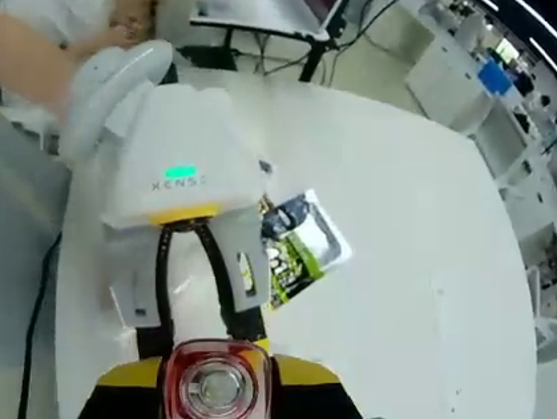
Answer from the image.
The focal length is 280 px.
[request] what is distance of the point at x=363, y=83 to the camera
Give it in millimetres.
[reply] 2270 mm.
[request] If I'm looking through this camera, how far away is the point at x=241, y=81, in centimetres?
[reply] 52.8 cm.
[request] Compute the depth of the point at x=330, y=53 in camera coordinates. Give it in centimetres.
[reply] 236.7 cm.
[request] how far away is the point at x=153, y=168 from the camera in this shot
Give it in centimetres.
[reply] 8.5 cm.
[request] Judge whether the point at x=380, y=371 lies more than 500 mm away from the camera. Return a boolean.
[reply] False
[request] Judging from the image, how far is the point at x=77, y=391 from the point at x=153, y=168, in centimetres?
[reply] 29.2 cm.
